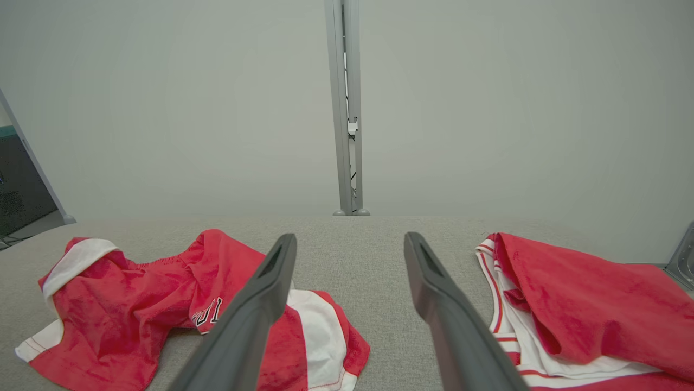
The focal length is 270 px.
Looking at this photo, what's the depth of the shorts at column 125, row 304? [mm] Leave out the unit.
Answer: 237
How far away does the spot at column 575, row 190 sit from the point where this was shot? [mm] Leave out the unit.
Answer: 713
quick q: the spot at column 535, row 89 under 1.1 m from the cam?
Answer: Yes.
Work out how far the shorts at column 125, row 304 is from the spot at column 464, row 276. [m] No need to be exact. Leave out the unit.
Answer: 0.35
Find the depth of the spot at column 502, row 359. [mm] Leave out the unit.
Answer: 59
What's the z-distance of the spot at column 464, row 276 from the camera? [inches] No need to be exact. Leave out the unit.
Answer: 13
